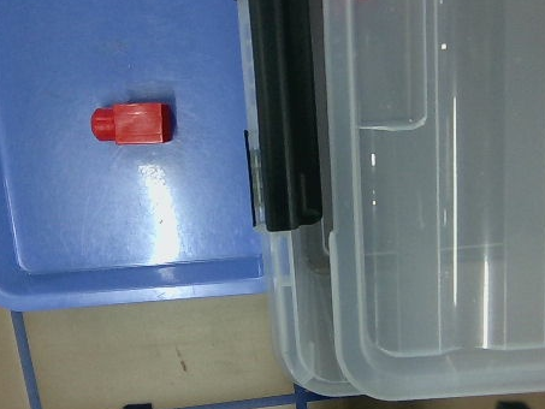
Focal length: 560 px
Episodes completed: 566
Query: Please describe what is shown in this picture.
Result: A small red block rests in a shallow blue tray beside a clear plastic container with a black latch, all viewed from above.
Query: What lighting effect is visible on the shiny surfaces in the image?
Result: Bright reflections and glare
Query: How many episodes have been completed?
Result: 566 episodes
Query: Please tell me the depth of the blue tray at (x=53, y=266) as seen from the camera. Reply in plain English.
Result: Maybe 48.0 cm.
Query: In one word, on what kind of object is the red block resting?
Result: Tray
